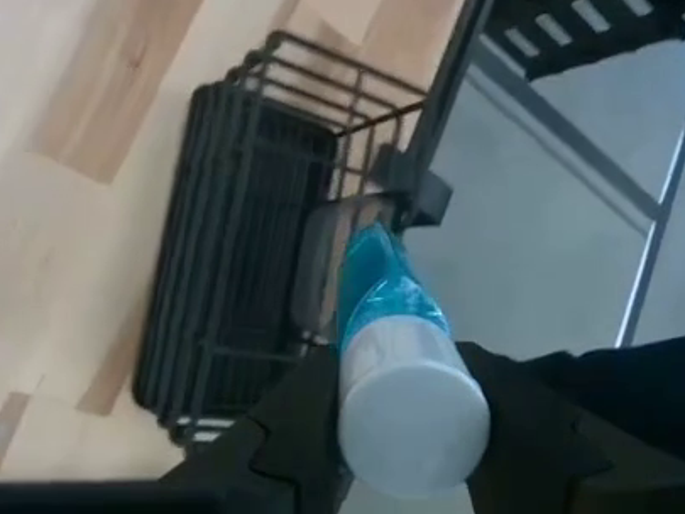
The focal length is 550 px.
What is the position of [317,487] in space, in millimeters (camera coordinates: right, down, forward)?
(-3, 30, 71)

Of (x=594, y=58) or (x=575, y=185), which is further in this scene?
(x=575, y=185)

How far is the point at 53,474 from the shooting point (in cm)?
24.7

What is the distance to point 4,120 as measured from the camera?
0.237 m

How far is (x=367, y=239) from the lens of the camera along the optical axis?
15.0cm

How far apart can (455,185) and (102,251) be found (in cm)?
124.0

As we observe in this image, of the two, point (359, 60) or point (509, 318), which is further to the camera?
point (509, 318)

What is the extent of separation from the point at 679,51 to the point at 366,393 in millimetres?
2350

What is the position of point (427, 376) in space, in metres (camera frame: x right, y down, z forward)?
(0.012, 0.018, 0.080)

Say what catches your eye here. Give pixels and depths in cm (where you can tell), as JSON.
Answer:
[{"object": "small teal tube", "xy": [388, 357], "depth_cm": 8.3}, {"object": "black wire holder", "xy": [235, 264]}]

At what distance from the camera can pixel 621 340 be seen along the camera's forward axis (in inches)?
69.24

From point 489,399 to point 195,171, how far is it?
0.220m

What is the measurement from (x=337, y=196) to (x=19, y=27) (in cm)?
17.0

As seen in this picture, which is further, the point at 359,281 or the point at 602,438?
the point at 359,281

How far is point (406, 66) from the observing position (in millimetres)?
339

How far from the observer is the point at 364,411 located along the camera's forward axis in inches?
3.17

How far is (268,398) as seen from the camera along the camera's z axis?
8.0cm

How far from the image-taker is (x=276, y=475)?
0.058 metres
